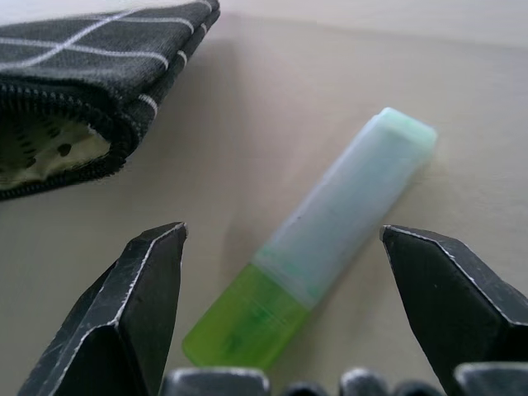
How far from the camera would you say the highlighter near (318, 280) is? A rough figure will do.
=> Around 10 cm.
